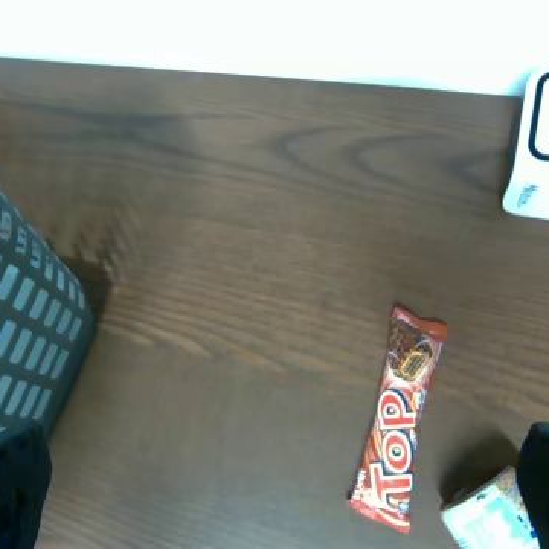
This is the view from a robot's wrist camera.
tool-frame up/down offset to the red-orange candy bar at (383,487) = Down: 0.257 m.
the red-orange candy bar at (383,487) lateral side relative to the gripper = Right.
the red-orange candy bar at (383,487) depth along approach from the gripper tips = 0.212 m.
